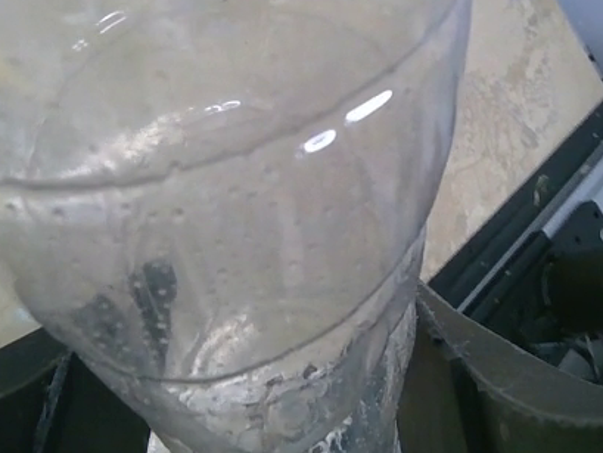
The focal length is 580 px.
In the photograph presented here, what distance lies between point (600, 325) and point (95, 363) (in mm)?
414

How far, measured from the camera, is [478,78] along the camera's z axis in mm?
487

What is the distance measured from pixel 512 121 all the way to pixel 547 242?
110 millimetres

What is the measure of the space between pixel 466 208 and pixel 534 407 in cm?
40.2

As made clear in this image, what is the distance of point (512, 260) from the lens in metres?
0.46

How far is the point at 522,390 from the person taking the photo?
0.07 metres

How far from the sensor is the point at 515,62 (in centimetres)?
51.7

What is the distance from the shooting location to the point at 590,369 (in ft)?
1.54

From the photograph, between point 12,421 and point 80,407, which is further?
point 80,407

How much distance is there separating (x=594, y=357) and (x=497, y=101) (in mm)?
229

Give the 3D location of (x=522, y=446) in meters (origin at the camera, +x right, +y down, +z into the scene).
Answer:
(0.022, 0.021, 0.058)

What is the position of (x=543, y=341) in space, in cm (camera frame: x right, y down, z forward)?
(18.7, 8.8, 44.8)

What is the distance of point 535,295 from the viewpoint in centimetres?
45.3

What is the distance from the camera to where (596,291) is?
0.41 m

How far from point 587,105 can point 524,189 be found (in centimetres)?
14.8

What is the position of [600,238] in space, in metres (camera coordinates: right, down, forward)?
(0.268, 0.010, 0.510)

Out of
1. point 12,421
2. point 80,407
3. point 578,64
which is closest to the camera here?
point 12,421

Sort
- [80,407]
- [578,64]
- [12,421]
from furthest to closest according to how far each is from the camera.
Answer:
[578,64], [80,407], [12,421]

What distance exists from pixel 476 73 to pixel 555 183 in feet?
0.41

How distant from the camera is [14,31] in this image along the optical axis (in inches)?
12.66

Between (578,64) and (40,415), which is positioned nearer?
(40,415)

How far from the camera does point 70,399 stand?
0.273 ft
